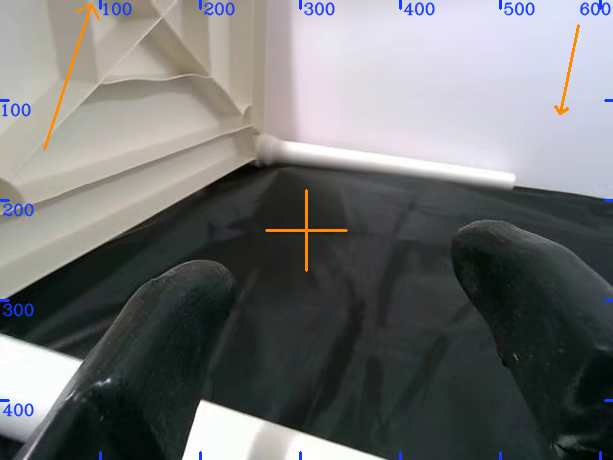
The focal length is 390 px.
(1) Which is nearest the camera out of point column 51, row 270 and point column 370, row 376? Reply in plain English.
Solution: For point column 51, row 270 versus point column 370, row 376, closer to the camera is point column 370, row 376.
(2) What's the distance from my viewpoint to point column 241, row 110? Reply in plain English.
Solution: Point column 241, row 110 sits 52.1 cm from the camera.
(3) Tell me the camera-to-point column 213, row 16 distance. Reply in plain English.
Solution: Point column 213, row 16 lies at roughly 41.1 cm from the camera.
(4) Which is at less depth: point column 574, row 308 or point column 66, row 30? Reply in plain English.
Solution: Of point column 574, row 308 and point column 66, row 30, the lower depth value goes to point column 574, row 308.
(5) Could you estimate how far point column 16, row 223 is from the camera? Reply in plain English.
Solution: From the viewpoint of this photo, point column 16, row 223 is 24.6 cm away.
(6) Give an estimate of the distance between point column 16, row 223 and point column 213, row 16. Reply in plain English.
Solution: Taking depth into account, point column 16, row 223 and point column 213, row 16 are 28.9 cm apart.
